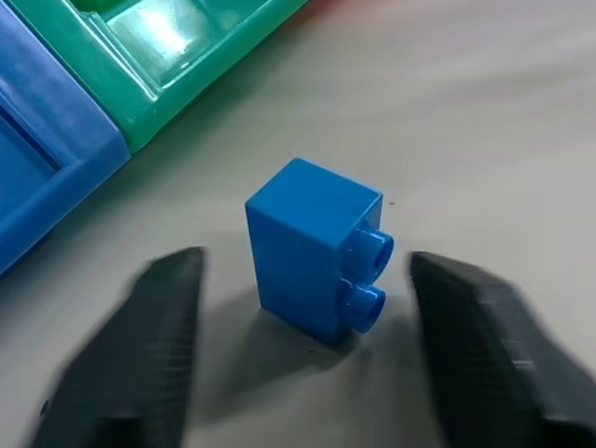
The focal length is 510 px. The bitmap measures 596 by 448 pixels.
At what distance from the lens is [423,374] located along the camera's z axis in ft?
0.339

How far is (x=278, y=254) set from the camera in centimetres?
10.1

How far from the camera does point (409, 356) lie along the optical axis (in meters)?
0.107

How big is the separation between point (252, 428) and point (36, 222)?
0.063 m

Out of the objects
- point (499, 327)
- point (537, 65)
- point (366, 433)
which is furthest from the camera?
point (537, 65)

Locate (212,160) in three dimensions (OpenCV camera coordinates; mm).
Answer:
(-28, -21, 161)

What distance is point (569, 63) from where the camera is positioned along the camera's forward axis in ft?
0.595

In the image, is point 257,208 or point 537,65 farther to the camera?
point 537,65

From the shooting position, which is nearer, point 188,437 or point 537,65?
point 188,437

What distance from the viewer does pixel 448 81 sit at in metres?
0.179

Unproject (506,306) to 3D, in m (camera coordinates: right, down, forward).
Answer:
(0.033, 0.013, 0.080)

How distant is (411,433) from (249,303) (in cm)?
4.7

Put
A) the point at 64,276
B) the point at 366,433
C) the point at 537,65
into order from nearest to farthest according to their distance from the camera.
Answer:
the point at 366,433 → the point at 64,276 → the point at 537,65

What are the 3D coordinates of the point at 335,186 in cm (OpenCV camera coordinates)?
(0.7, -0.7, 10.2)

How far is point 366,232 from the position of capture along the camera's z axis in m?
0.096

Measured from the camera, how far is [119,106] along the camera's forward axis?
0.120 m

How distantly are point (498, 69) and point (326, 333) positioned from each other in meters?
0.126

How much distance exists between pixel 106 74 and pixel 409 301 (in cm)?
9.1

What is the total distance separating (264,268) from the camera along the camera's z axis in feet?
0.352

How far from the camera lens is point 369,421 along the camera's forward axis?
9.8cm

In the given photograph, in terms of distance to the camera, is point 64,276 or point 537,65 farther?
point 537,65

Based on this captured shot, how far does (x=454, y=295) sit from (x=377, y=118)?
0.091 meters
